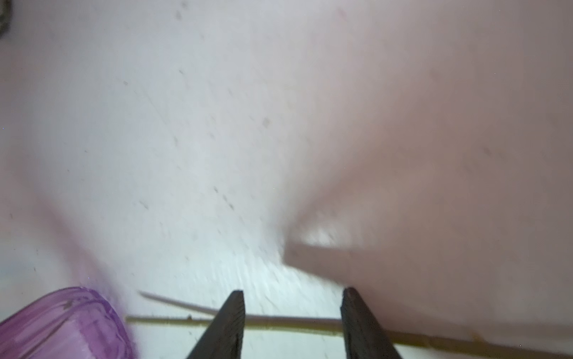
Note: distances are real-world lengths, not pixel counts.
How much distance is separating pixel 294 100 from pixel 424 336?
9.8 cm

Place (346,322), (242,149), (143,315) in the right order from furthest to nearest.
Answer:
(143,315)
(242,149)
(346,322)

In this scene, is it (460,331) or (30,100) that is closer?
(460,331)

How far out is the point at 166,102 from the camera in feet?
0.413

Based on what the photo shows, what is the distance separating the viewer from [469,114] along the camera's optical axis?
0.226 feet

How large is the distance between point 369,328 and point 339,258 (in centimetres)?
3.1

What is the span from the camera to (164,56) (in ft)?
0.391

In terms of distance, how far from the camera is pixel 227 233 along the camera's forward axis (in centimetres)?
13.0

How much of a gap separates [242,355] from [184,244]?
0.229ft

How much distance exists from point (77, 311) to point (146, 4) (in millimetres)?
217

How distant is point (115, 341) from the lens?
205 millimetres

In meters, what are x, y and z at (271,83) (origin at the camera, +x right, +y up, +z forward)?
(-0.006, 0.037, 0.096)

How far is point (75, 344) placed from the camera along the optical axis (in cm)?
19.4

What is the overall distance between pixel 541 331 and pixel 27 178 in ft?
1.242

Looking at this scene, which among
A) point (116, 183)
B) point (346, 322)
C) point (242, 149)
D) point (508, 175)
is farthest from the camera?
point (116, 183)

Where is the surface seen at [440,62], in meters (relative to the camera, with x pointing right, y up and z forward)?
(0.047, 0.033, 0.069)

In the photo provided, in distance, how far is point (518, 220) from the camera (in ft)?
0.226

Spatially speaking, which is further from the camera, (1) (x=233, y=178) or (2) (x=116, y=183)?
(2) (x=116, y=183)

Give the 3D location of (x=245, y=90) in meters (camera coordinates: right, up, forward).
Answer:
(-0.018, 0.036, 0.102)

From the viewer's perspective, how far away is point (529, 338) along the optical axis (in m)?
0.075

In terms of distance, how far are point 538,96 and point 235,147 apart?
0.106 metres

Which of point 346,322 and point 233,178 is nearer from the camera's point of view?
point 346,322

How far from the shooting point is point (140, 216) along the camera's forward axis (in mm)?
161
